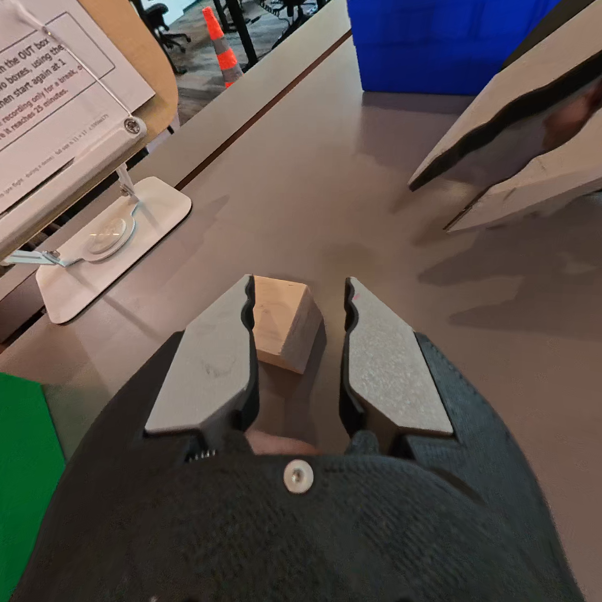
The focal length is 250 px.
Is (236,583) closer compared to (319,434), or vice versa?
(236,583)

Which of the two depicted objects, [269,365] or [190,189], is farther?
[190,189]

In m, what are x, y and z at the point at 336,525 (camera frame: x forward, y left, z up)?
(0.044, -0.006, -0.039)

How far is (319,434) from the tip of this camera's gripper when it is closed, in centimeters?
10.5

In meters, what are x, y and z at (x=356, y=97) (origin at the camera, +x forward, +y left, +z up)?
(0.351, -0.078, 0.282)

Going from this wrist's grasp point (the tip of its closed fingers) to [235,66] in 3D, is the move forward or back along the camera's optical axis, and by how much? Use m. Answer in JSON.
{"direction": "forward", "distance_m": 1.307}

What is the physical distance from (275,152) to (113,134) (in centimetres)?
18.9

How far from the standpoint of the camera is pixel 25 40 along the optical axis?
0.19 meters

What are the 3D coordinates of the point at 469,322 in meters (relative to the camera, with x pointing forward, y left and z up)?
(0.174, -0.116, -0.015)

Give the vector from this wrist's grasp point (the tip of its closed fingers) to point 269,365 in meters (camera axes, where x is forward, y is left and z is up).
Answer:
(0.049, 0.025, -0.066)

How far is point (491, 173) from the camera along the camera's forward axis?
0.23 meters

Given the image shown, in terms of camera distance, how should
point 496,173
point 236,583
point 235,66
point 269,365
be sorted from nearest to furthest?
point 236,583 < point 269,365 < point 496,173 < point 235,66

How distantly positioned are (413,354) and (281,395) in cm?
12.8

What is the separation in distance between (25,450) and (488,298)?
362mm

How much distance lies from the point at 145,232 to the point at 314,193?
0.765ft

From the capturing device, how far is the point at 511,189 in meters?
0.12

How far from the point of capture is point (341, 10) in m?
0.53

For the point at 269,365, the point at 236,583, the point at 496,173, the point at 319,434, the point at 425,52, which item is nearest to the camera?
the point at 236,583

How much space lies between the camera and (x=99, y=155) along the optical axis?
217 millimetres

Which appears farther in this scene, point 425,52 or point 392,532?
point 425,52

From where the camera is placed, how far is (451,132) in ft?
0.46

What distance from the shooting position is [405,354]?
0.08 metres

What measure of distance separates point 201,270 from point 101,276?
149 mm

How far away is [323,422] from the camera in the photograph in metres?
0.17

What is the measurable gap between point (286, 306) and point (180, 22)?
7450 millimetres

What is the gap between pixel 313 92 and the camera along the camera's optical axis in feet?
1.30

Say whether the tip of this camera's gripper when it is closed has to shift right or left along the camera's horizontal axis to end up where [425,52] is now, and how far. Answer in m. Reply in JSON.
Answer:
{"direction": "right", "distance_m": 0.135}
